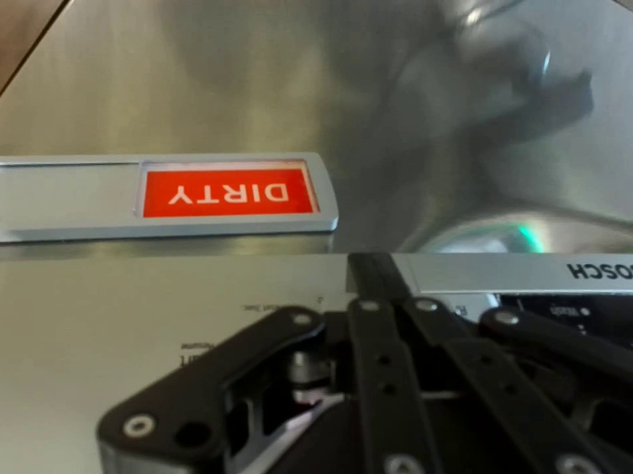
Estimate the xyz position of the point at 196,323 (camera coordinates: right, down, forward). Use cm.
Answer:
(-4.1, 3.0, 16.4)

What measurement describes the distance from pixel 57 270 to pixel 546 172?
257 mm

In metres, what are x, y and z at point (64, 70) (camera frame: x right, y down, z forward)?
(-0.162, -0.107, 0.301)

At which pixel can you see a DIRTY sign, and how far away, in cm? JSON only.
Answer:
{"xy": [33, 197], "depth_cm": 20.0}

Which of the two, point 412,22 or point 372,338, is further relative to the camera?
point 412,22

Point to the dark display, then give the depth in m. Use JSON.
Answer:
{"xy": [620, 322], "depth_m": 0.191}

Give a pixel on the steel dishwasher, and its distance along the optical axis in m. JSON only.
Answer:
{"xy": [250, 79], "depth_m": 0.323}

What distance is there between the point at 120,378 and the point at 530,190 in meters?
0.224

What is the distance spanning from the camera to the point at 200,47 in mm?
353

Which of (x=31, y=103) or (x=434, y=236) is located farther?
(x=31, y=103)

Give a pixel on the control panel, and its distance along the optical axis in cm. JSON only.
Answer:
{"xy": [18, 329], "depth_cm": 15.6}

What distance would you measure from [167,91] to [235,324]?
19.1cm

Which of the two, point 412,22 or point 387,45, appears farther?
point 412,22

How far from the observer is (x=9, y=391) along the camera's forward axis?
0.142m

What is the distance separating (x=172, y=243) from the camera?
0.200m

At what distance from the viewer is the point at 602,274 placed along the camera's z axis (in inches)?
8.09

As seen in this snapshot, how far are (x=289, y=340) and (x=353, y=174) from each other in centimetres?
15.7

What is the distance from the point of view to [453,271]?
19.4 cm

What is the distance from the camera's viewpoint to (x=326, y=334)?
0.404 ft

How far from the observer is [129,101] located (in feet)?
0.924

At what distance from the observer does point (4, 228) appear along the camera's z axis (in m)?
0.183
